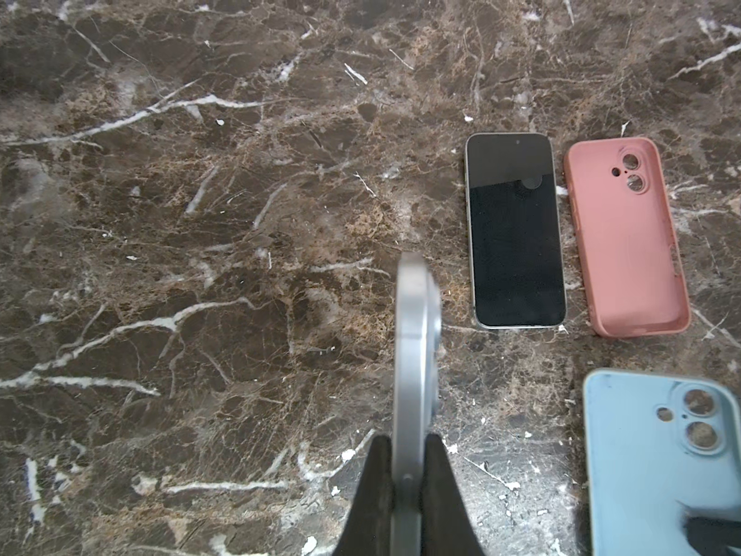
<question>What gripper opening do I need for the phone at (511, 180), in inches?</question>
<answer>2.8 inches.</answer>
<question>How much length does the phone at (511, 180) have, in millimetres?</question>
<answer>146 millimetres.</answer>
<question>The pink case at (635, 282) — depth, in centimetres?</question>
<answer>24.5 centimetres.</answer>
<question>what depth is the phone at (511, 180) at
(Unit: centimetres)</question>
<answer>24.8 centimetres.</answer>
